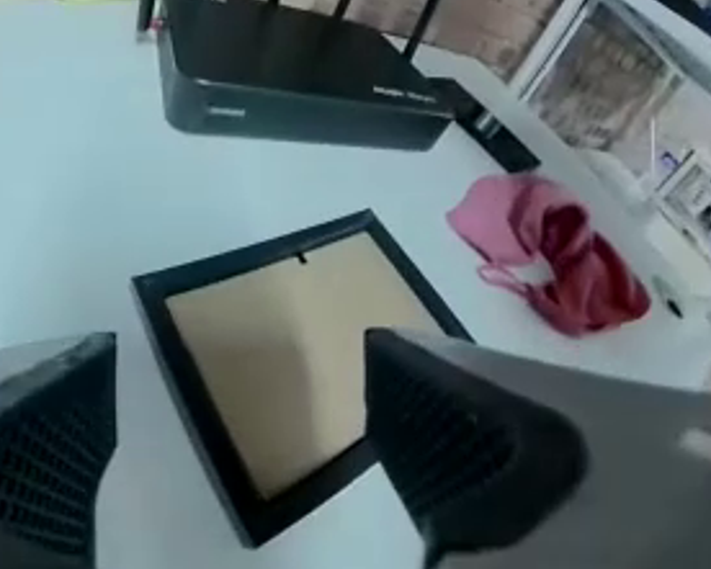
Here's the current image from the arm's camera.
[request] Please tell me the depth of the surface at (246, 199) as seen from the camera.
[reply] Its depth is about 222 mm.
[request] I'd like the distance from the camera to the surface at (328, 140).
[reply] It's roughly 286 mm from the lens.
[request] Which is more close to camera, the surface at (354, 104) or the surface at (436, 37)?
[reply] Closer: the surface at (354, 104)
